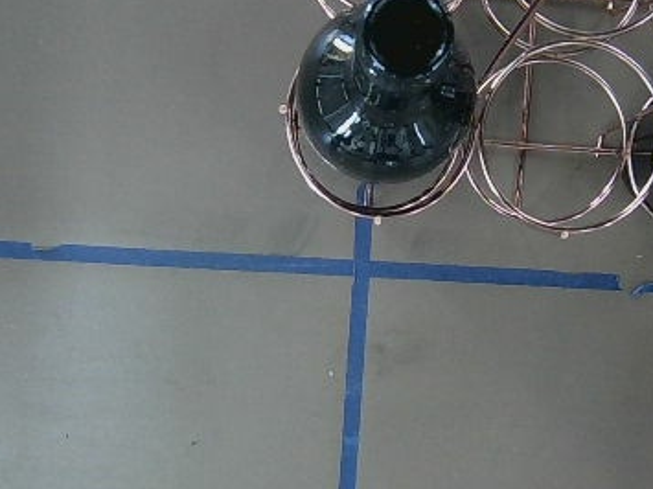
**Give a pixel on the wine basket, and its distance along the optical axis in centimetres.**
(563, 147), 48.4 cm

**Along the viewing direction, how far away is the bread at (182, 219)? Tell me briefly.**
I can't spot any bread.

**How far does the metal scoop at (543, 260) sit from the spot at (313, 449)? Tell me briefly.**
I don't see a metal scoop.

